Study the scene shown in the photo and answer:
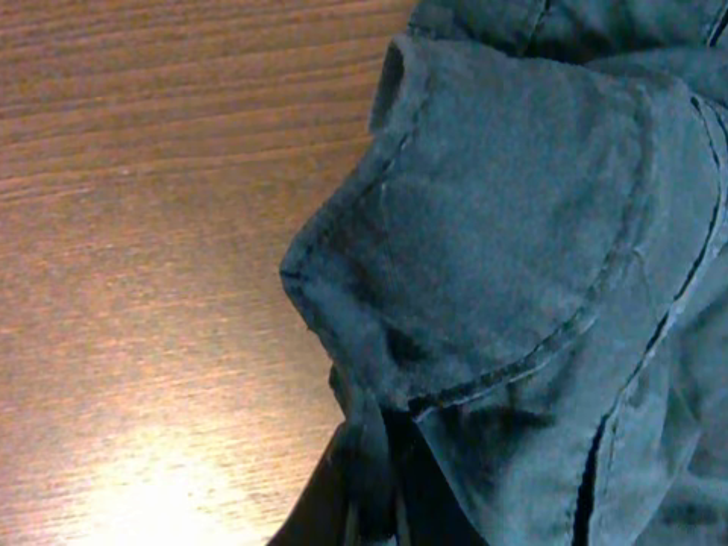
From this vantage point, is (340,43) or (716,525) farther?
(716,525)

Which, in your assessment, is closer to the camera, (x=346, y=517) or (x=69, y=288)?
(x=346, y=517)

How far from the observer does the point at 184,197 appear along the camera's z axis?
17.6 centimetres

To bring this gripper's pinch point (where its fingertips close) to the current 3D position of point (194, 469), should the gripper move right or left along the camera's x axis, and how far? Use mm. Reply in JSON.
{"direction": "left", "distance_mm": 70}

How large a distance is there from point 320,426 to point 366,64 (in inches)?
5.31

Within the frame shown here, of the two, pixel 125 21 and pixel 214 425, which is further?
pixel 214 425

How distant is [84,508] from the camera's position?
0.200 metres

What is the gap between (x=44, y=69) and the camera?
0.168 m

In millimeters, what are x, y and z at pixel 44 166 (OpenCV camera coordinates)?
(-111, -37, 174)

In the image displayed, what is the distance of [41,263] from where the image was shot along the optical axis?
181 mm

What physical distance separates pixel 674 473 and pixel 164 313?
215 mm

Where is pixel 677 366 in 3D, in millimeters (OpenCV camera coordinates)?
(126, 38, 191)

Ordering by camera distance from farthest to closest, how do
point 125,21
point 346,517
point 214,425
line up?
1. point 214,425
2. point 125,21
3. point 346,517

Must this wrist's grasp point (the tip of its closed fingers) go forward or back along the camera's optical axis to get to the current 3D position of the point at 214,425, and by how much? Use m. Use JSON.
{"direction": "forward", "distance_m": 0.098}

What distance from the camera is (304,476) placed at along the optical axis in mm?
197

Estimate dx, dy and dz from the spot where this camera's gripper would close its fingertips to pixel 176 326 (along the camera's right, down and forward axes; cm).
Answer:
(-7.2, -1.4, 9.0)

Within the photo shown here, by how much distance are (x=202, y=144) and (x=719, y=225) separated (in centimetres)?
18.9

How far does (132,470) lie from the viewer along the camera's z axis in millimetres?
197

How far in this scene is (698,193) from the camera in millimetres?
171

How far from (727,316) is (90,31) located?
25.6cm

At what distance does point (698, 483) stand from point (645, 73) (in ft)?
0.559

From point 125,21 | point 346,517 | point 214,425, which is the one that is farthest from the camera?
point 214,425

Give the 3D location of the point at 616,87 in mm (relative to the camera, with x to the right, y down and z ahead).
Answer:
(85, -63, 161)

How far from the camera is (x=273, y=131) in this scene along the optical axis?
172 millimetres

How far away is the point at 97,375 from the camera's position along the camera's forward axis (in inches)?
7.45

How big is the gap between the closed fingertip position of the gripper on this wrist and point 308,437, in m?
0.107

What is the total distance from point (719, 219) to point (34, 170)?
0.806ft
